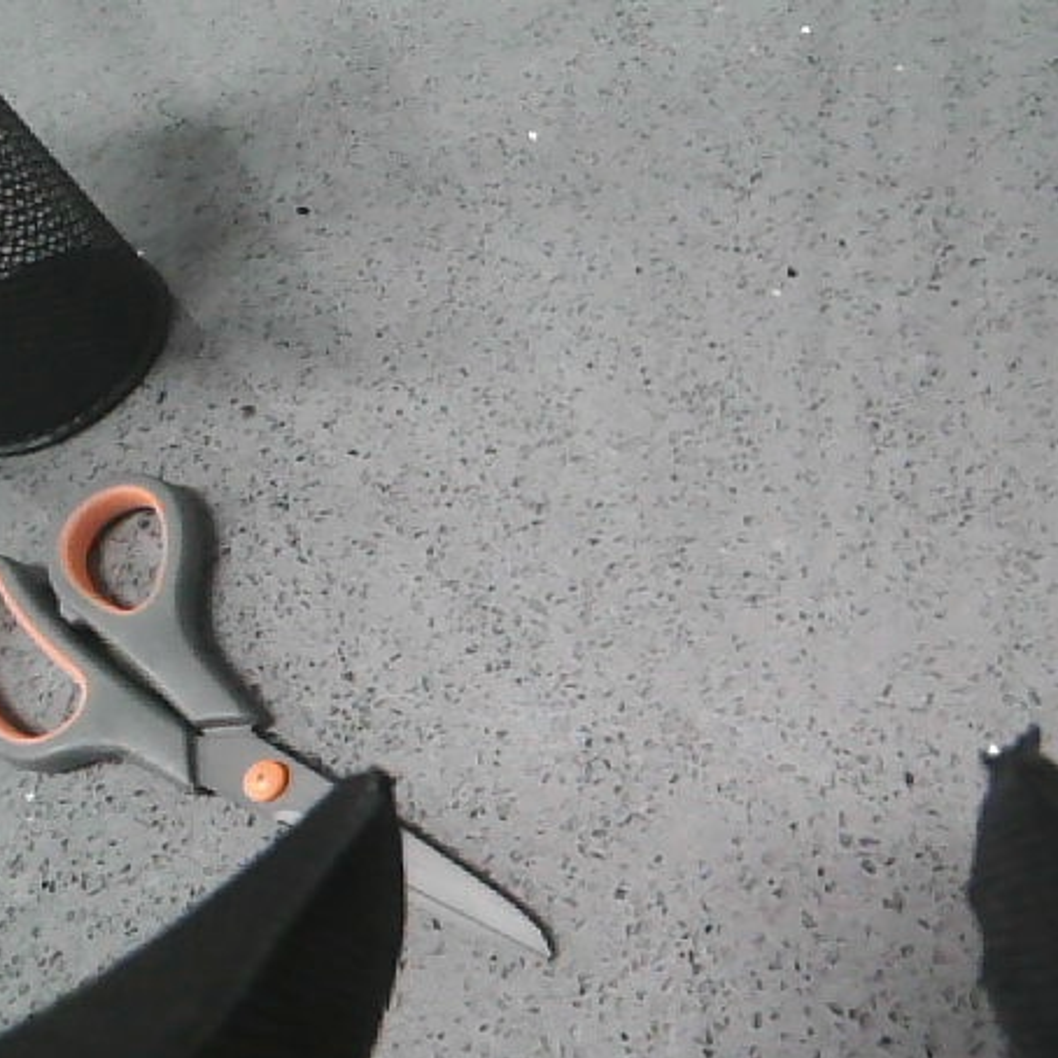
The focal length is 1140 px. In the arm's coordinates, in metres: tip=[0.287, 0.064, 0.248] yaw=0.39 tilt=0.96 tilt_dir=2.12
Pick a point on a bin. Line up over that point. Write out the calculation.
Bin: pixel (24, 294)
Going straight down, the gripper lands at: (855, 1051)
Error right in the image ≈ -0.208 m
Error up in the image ≈ 0.202 m
Image right, in the arm's axes = (cos(yaw), sin(yaw)) = (cos(0.39), sin(0.39)) = (0.925, 0.380)
Image up, in the arm's axes = (-sin(yaw), cos(yaw)) = (-0.380, 0.925)
Move = error right × image right + error up × image up = -0.208 × (0.925, 0.380) + 0.202 × (-0.380, 0.925) = (-0.269, 0.108) m
Goal = tip + move = (0.287, 0.064) + (-0.269, 0.108) = (0.018, 0.172) m
Distance to move = √((-0.269)² + 0.108²) = 0.290 m
Lined up before the move (within 0.02 m)? 0.290 ≥ 0.02, so no
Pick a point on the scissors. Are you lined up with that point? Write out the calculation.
Scissors: pixel (154, 690)
Going straight down, the gripper lands at: (855, 1051)
Error right in the image ≈ -0.167 m
Error up in the image ≈ 0.093 m
Image right, in the arm's axes = (cos(yaw), sin(yaw)) = (cos(0.39), sin(0.39)) = (0.925, 0.380)
Image up, in the arm's axes = (-sin(yaw), cos(yaw)) = (-0.380, 0.925)
Move = error right × image right + error up × image up = -0.167 × (0.925, 0.380) + 0.093 × (-0.380, 0.925) = (-0.190, 0.023) m
Goal = tip + move = (0.287, 0.064) + (-0.190, 0.023) = (0.097, 0.087) m
Distance to move = √((-0.190)² + 0.023²) = 0.191 m
Lined up (within 0.02 m)? 0.191 ≥ 0.02, so no
